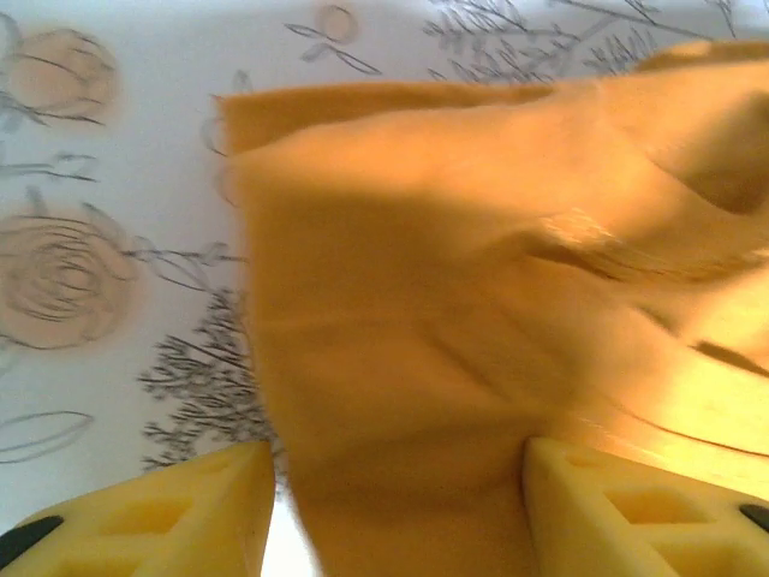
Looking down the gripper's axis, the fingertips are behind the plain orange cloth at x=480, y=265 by 2.6 centimeters.
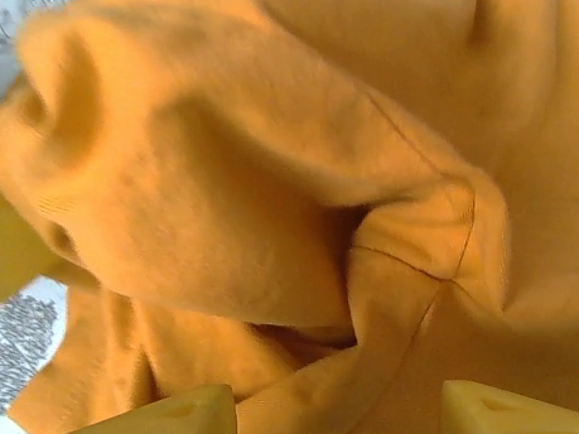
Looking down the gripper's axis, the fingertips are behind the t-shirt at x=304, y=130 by 2.0 centimeters.
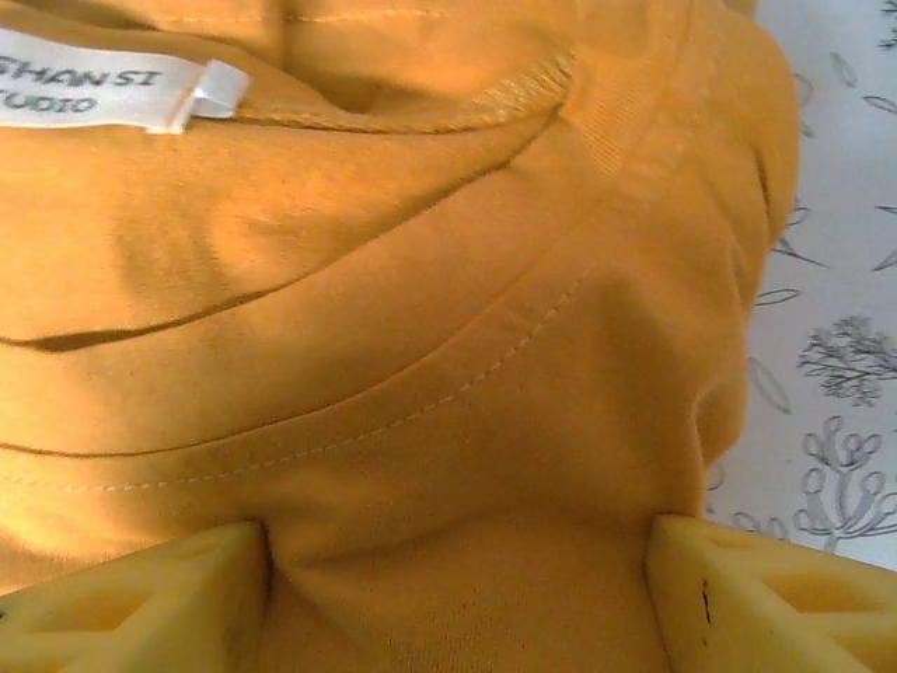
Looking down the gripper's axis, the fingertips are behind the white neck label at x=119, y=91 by 3.1 centimeters.
